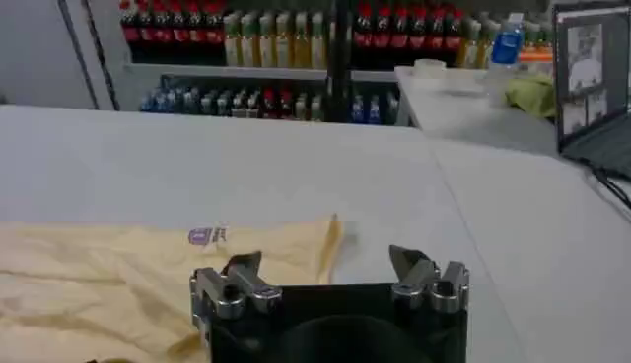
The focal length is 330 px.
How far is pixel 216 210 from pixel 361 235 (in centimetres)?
19.4

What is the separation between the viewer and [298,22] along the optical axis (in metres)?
1.312

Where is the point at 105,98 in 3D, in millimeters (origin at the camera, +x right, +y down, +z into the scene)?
(-1415, -591, 2133)

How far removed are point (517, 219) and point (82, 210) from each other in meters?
0.579

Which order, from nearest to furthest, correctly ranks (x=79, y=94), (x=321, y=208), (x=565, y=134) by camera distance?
(x=321, y=208) < (x=565, y=134) < (x=79, y=94)

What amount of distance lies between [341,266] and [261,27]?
1252 millimetres

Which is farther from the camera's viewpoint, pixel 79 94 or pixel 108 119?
pixel 79 94

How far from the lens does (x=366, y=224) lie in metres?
0.419

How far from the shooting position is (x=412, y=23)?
1.285 m

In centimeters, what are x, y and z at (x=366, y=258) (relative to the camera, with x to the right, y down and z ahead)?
(5.3, 7.9, 36.7)

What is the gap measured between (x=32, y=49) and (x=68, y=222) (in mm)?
2353

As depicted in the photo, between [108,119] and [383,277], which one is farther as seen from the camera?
[108,119]

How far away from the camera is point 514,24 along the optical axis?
79.3cm

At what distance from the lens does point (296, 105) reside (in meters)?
1.469

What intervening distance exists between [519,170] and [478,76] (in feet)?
2.205

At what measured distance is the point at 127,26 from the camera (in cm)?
134.6

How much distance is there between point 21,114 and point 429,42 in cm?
131.4

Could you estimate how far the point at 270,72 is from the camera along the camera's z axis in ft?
4.477

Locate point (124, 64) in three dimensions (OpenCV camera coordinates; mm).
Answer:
(-857, -542, 1423)

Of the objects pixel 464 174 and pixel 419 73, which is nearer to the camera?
pixel 464 174

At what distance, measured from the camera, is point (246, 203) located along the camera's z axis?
45.0 centimetres

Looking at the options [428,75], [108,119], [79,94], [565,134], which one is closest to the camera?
[565,134]

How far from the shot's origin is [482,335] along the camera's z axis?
0.289 m
